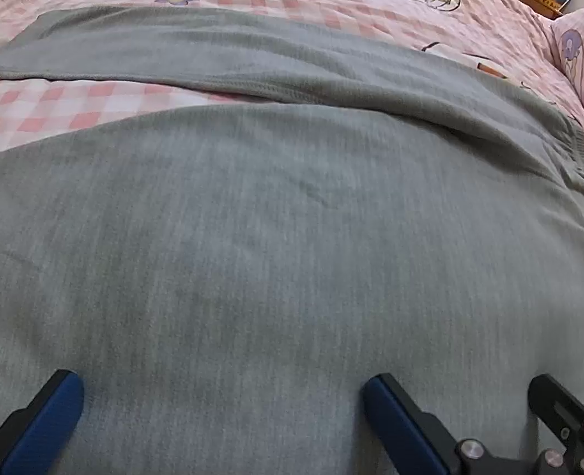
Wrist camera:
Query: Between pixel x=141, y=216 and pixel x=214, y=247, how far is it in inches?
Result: about 1.2 inches
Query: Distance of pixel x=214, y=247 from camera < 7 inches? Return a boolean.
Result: true
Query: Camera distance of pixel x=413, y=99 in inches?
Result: about 7.1 inches
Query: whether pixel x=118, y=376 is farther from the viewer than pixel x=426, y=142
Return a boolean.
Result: false
